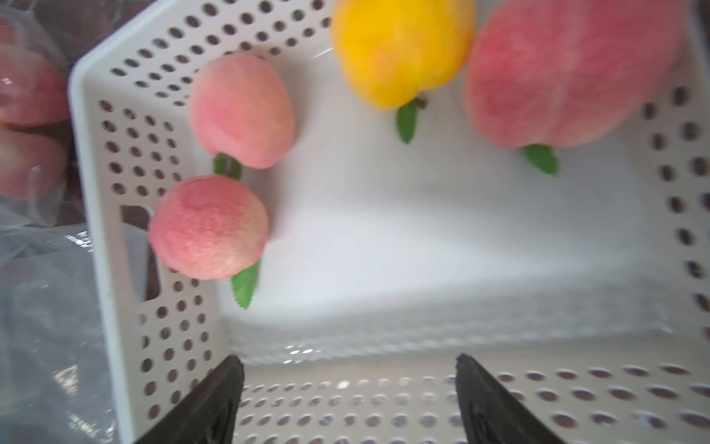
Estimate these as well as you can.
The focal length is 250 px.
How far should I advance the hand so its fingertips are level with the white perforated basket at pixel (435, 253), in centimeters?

8.5 centimetres.

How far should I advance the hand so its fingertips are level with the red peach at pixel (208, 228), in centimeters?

7.8 centimetres.

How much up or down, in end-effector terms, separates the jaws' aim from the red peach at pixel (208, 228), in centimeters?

1.4 centimetres up.

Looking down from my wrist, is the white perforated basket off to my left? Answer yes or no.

No.

